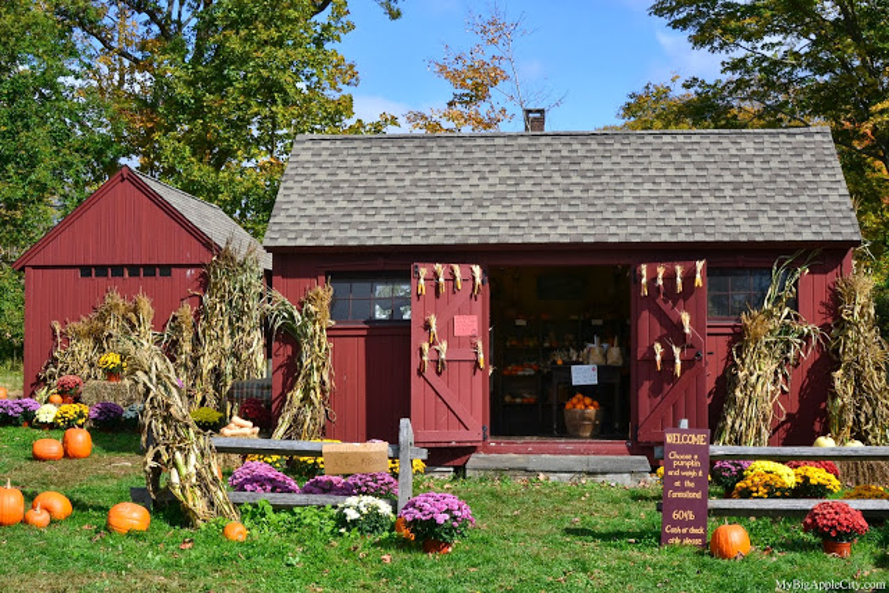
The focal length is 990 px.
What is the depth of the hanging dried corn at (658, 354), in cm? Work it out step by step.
Endpoints: (657, 341), (661, 369)
Physical span: about 36.7 cm
Apparent span = sqrt((661 - 657)^2 + (369 - 341)^2) = 28 px
Depth = focal length * physical span / apparent span = 990 * 36.7 / 28 = 1297.6 cm
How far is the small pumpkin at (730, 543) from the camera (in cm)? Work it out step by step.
Endpoints: (709, 542), (750, 542)
Physical span: about 34.2 cm
Apparent span = 750 - 709 = 41 px
Depth = focal length * physical span / apparent span = 990 * 34.2 / 41 = 825.8 cm
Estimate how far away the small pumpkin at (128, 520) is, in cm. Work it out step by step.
Endpoints: (106, 517), (150, 517)
Physical span: about 38.9 cm
Apparent span = 150 - 106 = 44 px
Depth = focal length * physical span / apparent span = 990 * 38.9 / 44 = 875.2 cm
